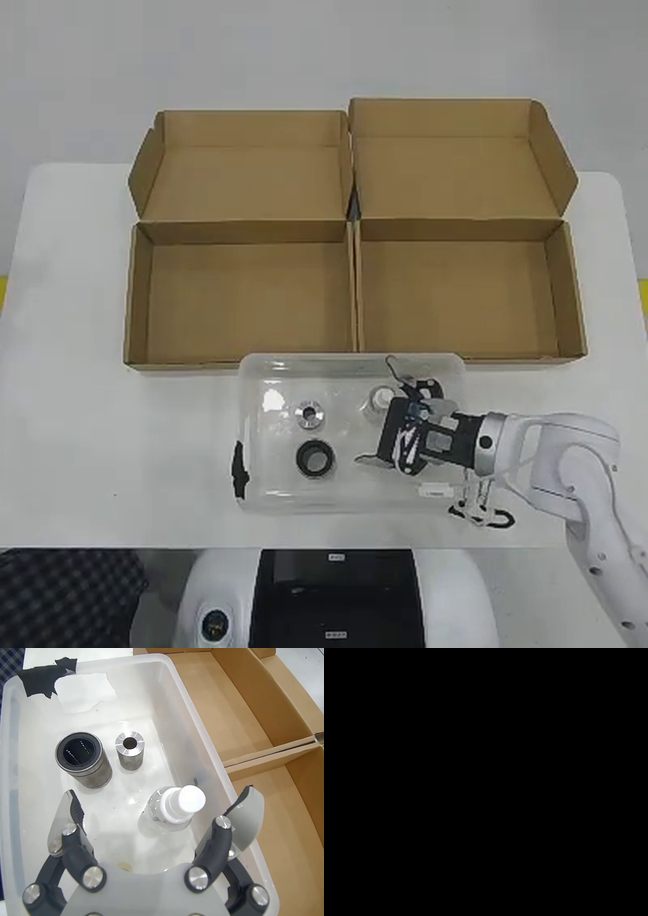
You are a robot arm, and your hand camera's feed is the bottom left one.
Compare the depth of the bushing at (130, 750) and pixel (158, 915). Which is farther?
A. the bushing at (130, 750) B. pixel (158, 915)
A. the bushing at (130, 750)
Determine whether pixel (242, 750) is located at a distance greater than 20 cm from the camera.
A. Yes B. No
A. Yes
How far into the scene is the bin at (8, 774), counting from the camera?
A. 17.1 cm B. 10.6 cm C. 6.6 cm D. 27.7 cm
B. 10.6 cm
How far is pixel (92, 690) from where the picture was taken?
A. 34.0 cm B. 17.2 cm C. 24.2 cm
B. 17.2 cm
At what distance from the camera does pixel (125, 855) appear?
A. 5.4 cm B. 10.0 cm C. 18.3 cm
C. 18.3 cm
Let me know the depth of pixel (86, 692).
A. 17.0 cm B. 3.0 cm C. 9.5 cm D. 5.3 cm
A. 17.0 cm
